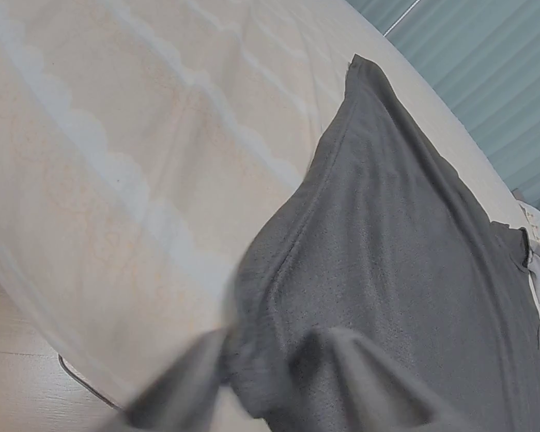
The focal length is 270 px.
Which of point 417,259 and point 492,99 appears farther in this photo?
point 492,99

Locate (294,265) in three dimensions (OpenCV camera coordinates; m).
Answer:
(0.011, 0.022, 0.119)

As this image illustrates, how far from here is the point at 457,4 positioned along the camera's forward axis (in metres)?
0.968

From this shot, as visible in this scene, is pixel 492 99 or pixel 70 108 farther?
pixel 492 99

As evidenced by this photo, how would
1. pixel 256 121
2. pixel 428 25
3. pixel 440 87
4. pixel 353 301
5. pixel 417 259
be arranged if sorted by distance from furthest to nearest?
pixel 440 87 → pixel 428 25 → pixel 417 259 → pixel 256 121 → pixel 353 301

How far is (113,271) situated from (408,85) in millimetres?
704

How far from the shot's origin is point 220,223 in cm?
11.4

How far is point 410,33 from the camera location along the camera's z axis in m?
1.185

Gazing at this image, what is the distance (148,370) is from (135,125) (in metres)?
0.102

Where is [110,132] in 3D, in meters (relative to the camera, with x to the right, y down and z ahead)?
(-0.069, -0.035, 0.102)

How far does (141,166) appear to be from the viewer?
0.342 feet

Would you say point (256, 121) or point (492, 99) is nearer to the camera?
point (256, 121)

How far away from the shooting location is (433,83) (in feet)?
4.205

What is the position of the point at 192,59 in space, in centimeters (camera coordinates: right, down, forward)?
(-4.9, -9.7, 14.8)

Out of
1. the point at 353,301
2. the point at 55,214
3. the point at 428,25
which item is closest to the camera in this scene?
the point at 55,214

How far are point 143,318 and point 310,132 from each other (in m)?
0.154

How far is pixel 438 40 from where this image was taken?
3.716 ft

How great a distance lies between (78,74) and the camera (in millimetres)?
101

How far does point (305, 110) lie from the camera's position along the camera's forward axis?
0.634 ft

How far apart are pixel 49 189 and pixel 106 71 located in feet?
0.224

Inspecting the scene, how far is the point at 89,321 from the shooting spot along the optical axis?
83mm

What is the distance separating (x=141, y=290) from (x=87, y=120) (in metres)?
0.075

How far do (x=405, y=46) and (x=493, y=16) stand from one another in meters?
0.529
